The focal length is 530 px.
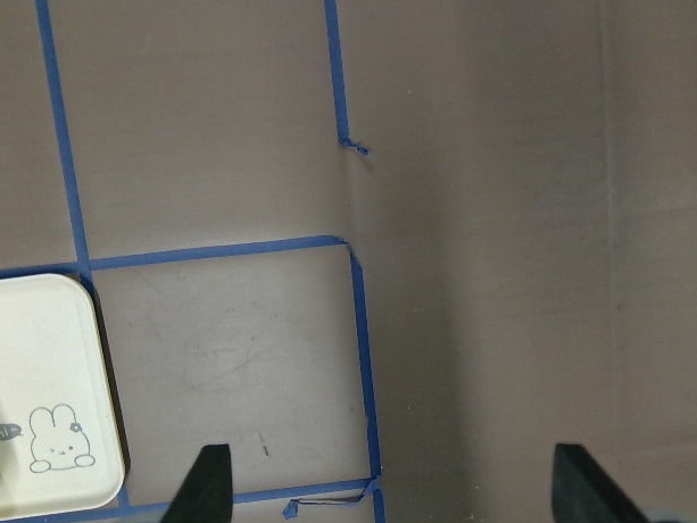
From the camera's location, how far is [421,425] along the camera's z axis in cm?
50.5

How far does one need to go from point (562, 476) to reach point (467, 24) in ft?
1.379

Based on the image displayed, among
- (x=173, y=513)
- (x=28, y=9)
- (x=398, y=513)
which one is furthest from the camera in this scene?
(x=398, y=513)

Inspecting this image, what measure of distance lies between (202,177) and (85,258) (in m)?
0.127

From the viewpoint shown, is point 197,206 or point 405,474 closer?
point 197,206

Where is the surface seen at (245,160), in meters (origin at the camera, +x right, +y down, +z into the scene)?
(-0.091, -0.089, 0.467)

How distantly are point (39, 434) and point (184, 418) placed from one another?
5.23 inches

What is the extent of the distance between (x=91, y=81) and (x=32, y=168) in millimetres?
92

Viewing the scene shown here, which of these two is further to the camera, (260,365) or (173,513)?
(260,365)

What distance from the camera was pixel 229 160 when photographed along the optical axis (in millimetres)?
467

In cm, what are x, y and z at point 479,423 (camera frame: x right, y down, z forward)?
(12.7, 15.7, 50.8)

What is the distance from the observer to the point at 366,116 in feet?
1.532

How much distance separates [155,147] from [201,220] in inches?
2.90

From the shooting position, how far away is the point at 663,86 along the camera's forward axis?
476 mm

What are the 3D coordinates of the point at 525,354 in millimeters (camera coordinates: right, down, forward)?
(170, 89, 501)

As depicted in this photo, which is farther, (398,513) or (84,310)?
(398,513)

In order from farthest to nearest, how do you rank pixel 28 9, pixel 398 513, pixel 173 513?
pixel 398 513
pixel 28 9
pixel 173 513

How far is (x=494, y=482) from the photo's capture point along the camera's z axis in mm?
516

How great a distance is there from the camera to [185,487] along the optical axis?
0.122 meters

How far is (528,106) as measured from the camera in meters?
0.472

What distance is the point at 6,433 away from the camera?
486 millimetres

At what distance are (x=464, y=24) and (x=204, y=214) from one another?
0.930 feet

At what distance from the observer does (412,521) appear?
51.7 cm
